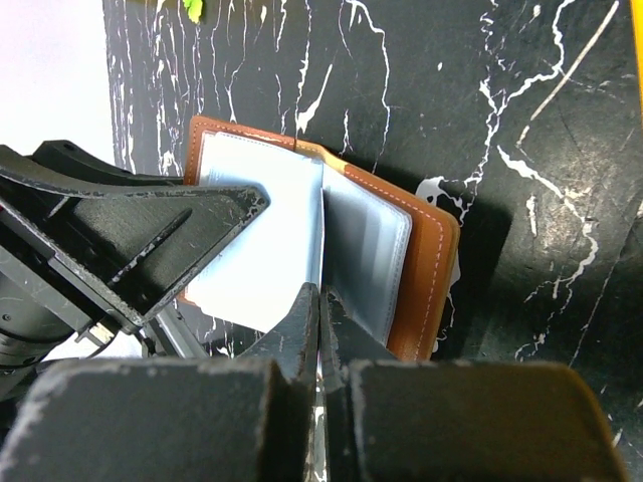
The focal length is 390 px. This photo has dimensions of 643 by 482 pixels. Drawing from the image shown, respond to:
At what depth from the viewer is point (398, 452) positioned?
30 mm

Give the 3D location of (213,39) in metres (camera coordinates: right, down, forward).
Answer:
(-0.071, -0.131, 0.248)

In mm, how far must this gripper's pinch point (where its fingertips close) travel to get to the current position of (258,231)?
54

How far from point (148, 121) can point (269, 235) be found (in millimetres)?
279

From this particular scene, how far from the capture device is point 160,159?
374 millimetres

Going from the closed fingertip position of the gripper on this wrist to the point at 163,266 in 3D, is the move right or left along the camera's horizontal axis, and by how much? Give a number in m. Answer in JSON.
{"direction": "left", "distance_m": 0.074}

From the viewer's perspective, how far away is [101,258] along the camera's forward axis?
0.178 meters

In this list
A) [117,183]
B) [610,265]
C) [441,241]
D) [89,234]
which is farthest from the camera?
[117,183]

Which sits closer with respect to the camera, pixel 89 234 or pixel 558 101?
pixel 558 101

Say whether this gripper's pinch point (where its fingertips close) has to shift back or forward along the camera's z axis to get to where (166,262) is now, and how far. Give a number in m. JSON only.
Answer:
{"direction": "forward", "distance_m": 0.035}

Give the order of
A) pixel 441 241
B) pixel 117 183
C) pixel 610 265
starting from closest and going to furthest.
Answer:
pixel 610 265
pixel 441 241
pixel 117 183

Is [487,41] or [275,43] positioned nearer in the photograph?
[487,41]

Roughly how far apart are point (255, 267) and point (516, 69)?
133 millimetres

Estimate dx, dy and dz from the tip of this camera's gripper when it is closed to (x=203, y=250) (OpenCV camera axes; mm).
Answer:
(-56, -17, 36)

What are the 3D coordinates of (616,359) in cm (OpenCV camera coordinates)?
(7.1, 2.8, 9.5)

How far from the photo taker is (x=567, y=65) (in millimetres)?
95

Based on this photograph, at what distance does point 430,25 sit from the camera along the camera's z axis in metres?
0.123

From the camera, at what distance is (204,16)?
0.836 feet

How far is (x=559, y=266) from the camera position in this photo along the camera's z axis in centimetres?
10.3

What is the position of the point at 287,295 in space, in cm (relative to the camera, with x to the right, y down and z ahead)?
(-1.8, 2.4, 18.6)

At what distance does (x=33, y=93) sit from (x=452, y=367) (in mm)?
629

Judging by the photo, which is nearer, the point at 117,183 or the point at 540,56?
the point at 540,56

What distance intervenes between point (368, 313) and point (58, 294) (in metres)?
0.134

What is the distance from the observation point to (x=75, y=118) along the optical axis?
0.526m

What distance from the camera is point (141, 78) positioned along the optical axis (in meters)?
0.389

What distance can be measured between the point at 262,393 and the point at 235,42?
23.6 centimetres
